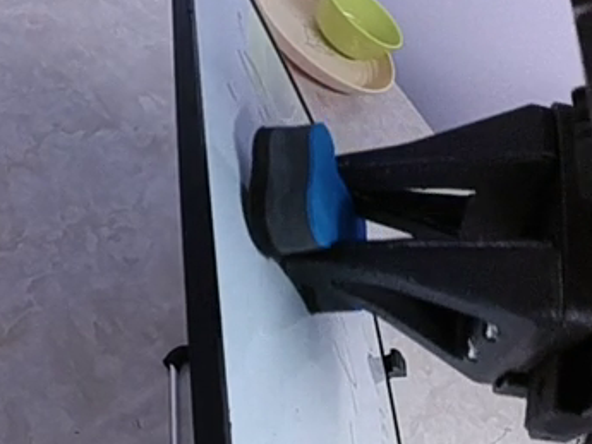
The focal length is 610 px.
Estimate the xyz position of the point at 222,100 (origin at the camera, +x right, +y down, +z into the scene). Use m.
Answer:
(-0.020, -0.034, 0.165)

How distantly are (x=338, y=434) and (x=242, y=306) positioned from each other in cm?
7.7

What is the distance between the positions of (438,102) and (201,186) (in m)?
0.736

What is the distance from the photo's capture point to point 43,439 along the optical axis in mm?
276

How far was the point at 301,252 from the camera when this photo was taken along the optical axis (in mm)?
167

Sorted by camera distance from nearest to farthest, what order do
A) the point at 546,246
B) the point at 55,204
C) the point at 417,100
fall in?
the point at 546,246, the point at 55,204, the point at 417,100

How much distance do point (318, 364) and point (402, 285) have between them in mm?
43

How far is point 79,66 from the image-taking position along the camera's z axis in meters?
0.431

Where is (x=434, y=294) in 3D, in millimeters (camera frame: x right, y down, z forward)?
(36, 18, 155)

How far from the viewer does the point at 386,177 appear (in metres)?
0.179

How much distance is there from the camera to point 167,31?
522 millimetres

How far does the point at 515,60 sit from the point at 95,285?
616mm

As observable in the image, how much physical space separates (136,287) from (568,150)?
277mm

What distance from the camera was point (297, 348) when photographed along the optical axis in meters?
0.169

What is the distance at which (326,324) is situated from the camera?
0.702 feet

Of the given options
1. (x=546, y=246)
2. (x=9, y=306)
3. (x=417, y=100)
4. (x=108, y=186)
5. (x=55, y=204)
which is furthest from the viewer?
(x=417, y=100)

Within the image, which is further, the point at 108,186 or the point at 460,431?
the point at 460,431

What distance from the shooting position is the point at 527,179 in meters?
0.163

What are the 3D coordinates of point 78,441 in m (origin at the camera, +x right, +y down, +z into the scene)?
(-0.112, 0.115, 0.288)

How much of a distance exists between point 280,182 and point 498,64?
2.230 ft

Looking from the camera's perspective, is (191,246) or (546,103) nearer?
(191,246)

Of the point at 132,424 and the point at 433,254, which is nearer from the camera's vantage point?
the point at 433,254

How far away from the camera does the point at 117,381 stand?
321 millimetres
